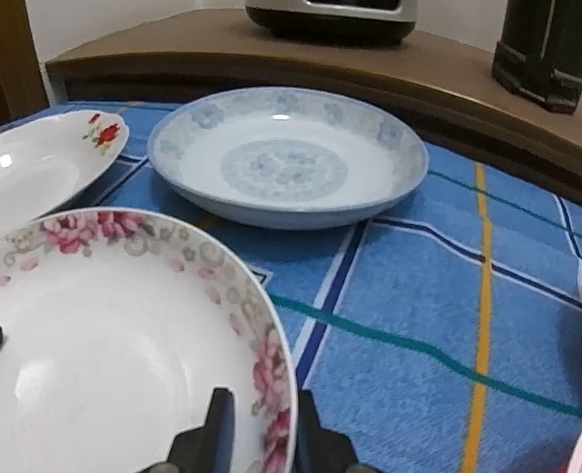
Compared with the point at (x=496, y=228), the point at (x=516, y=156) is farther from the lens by 3 in.
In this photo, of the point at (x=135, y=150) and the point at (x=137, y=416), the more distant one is the point at (x=135, y=150).
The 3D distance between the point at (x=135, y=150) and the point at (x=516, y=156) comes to 13 in.
